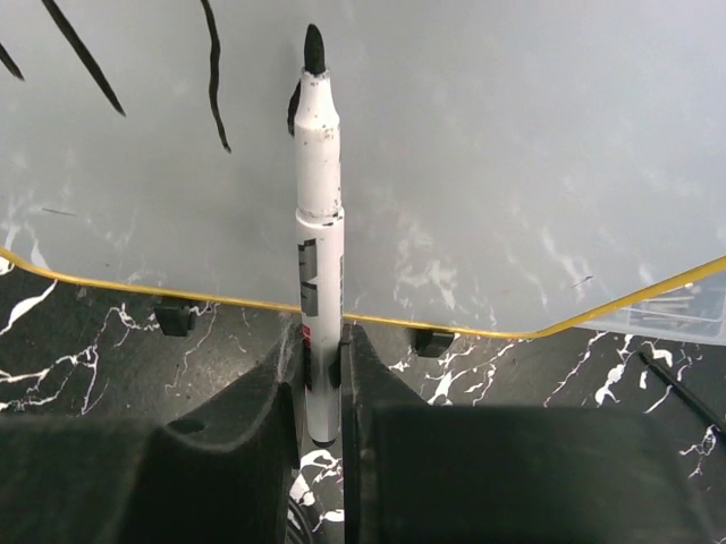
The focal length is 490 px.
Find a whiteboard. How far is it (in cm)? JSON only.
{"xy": [550, 169], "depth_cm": 11.7}
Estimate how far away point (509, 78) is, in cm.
9.0
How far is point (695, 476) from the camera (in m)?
0.318
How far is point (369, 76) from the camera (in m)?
0.092
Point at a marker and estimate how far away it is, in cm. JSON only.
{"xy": [317, 226], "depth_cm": 10.0}
